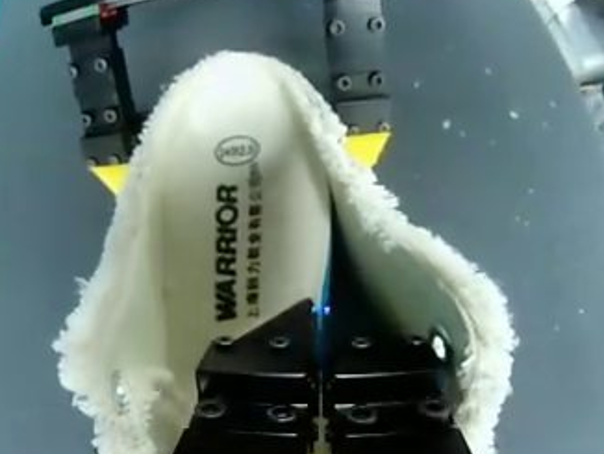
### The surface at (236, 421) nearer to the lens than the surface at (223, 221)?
Yes.

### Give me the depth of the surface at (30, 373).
166 millimetres.

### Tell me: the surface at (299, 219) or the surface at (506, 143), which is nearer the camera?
The surface at (299, 219).

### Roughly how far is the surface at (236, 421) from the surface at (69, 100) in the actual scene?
194 millimetres.

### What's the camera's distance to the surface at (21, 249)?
174 millimetres.

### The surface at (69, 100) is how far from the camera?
184 millimetres.

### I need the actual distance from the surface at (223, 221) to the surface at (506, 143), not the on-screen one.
155 millimetres.

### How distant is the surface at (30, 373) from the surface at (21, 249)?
69 millimetres.

